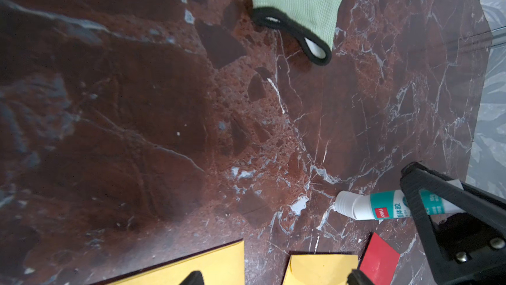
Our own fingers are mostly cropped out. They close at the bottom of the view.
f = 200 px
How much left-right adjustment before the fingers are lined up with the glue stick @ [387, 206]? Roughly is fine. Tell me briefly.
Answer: For the glue stick @ [387, 206]: 10 cm right.
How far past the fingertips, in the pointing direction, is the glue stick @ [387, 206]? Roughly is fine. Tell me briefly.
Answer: Something like 8 cm.
